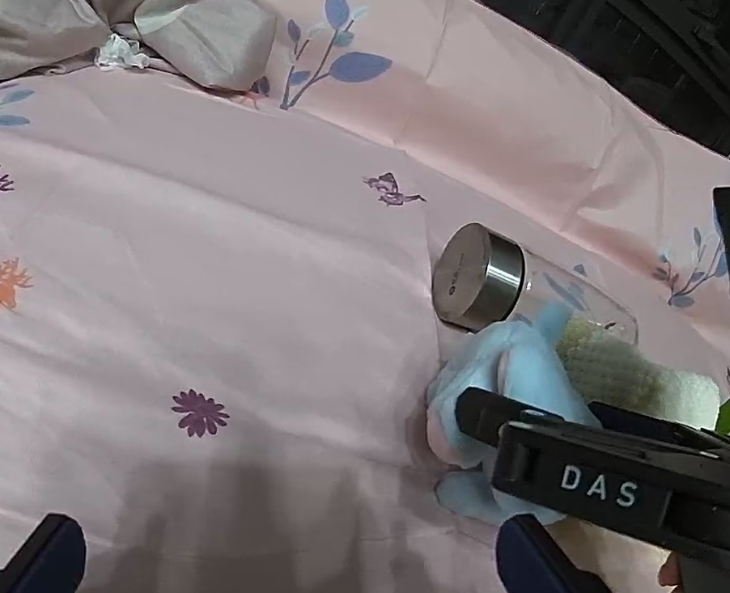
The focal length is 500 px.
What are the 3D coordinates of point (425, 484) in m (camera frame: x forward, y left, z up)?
(0.219, -0.030, -0.087)

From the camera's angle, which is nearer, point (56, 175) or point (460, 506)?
point (460, 506)

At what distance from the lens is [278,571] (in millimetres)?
159

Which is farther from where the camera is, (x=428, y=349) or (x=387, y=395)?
(x=428, y=349)

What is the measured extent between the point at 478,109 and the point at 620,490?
50.1 centimetres

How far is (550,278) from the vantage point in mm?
318

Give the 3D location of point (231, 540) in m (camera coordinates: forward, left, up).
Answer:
(0.159, 0.047, -0.088)

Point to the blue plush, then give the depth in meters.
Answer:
(514, 367), 0.188 meters

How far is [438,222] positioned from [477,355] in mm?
228

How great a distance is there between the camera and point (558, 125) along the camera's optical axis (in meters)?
0.547

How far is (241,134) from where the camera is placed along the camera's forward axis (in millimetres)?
378

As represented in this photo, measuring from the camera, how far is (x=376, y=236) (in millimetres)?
351

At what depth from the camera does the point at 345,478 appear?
0.202 m

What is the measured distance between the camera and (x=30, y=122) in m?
0.278

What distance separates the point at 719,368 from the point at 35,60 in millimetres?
881

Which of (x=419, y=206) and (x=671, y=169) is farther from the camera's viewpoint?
(x=671, y=169)

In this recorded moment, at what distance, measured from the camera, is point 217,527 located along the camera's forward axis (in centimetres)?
16.0

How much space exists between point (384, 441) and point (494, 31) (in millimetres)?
509
